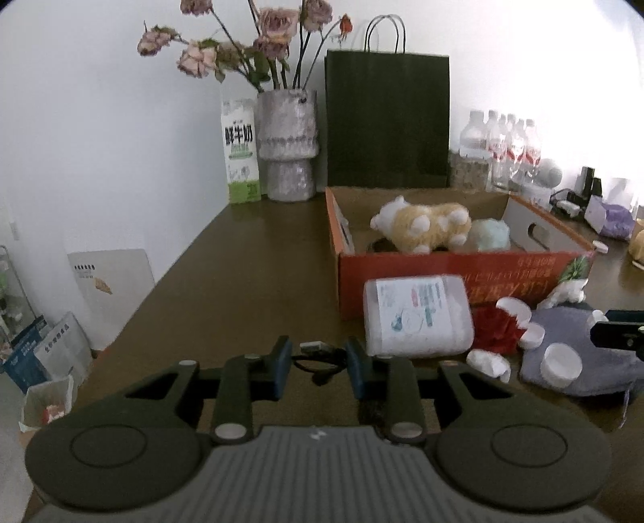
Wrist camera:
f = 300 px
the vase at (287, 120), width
roughly 0.124 metres
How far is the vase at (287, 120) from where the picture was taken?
Around 0.542 metres.
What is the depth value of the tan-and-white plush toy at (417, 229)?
It's about 0.330 metres away.
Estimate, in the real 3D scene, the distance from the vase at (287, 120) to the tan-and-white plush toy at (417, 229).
Best guess: 0.372 metres.
